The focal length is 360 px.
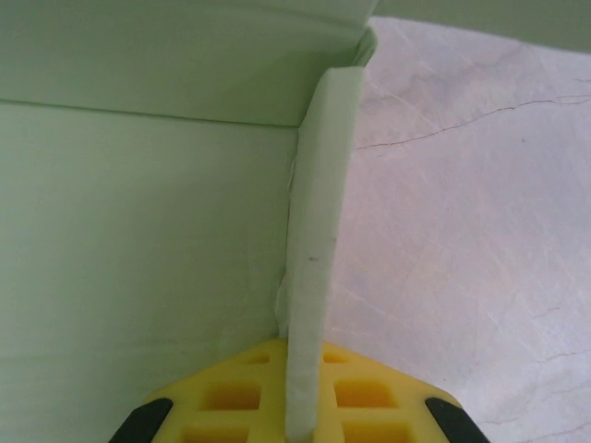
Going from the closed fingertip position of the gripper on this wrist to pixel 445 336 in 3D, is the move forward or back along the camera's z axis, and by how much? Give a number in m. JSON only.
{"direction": "forward", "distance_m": 0.018}

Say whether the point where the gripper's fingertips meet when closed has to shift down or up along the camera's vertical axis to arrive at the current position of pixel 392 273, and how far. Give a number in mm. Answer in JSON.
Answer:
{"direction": "up", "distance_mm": 20}

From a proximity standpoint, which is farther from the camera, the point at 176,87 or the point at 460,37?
the point at 460,37

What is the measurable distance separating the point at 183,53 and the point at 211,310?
58 millimetres

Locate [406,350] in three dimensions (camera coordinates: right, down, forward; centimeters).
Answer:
(3.4, 3.8, 10.6)

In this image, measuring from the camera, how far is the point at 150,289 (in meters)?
0.09

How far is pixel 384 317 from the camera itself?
0.10 meters

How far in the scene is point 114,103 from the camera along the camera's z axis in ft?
0.27

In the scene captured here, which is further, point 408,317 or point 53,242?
point 408,317

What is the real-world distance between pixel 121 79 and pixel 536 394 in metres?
0.16

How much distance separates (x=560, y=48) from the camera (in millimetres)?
129

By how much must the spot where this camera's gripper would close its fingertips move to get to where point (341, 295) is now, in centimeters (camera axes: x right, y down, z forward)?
(1.2, -1.5, 0.7)

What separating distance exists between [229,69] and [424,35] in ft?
0.22

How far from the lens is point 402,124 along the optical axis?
0.353 feet

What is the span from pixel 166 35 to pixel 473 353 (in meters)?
0.12

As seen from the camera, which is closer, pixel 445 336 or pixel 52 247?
pixel 52 247

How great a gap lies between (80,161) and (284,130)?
49mm

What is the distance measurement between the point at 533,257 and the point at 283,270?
89 mm

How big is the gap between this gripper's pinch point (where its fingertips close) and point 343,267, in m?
0.03

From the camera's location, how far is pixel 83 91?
0.08 meters

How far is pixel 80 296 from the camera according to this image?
8.0cm

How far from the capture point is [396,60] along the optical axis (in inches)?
4.22

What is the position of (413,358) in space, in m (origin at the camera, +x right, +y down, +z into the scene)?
(0.036, 0.040, 0.107)

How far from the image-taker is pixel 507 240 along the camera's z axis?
0.12 metres

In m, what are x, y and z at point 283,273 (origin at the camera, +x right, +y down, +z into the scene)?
(-0.002, 0.013, 0.095)
